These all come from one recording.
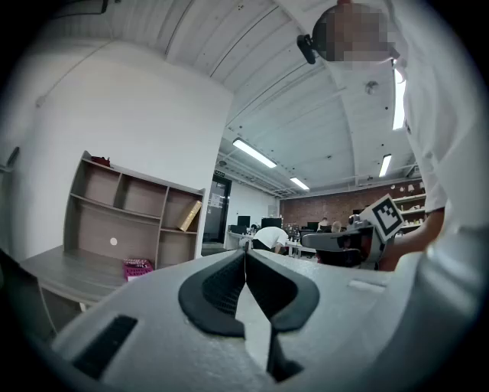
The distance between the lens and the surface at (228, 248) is 382 centimetres.
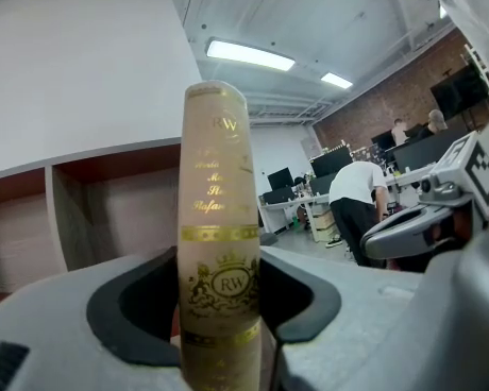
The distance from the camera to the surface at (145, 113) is 31 centimetres.
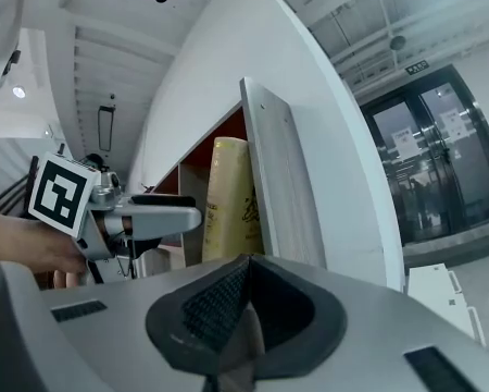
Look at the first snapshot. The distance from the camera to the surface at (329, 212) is 445 centimetres.
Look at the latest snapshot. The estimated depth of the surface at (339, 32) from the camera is 113 centimetres.
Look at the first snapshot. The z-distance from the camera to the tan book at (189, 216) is 72 centimetres.
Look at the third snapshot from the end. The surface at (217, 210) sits 405 centimetres from the camera.
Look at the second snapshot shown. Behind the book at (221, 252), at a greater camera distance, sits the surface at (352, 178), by 116 centimetres.
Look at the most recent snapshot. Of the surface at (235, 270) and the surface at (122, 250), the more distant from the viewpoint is the surface at (122, 250).
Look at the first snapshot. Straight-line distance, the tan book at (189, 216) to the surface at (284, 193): 554 centimetres.
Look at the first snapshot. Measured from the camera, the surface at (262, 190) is 546 centimetres away.
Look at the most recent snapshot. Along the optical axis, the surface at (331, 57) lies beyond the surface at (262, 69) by 105 centimetres.
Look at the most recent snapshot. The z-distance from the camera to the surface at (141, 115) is 214 centimetres.
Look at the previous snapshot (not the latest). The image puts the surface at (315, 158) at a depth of 238 centimetres.
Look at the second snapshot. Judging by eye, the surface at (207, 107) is 9 centimetres from the camera.
